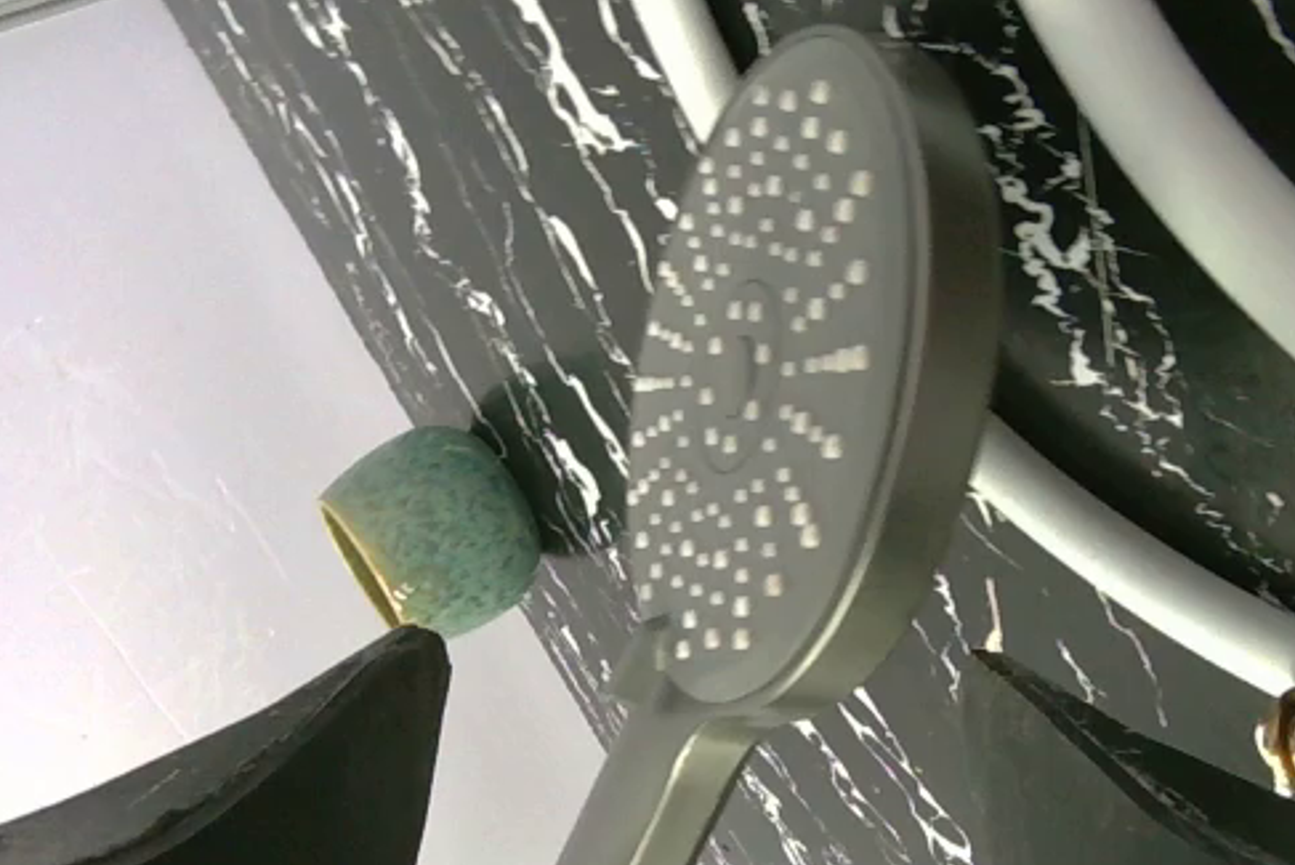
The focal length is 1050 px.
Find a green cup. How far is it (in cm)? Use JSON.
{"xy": [432, 522], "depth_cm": 49.9}
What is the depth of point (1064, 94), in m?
0.166
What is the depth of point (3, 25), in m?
0.603
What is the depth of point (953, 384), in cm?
13.6
